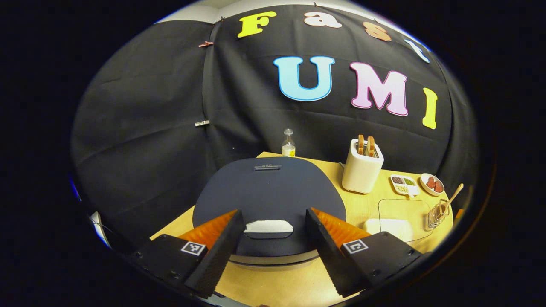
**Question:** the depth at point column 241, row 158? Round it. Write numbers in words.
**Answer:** ninety-one centimetres

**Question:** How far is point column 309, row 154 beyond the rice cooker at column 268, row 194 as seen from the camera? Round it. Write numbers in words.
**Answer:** fifty-six centimetres

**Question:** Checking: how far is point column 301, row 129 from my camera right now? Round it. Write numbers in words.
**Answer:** seventy-one centimetres

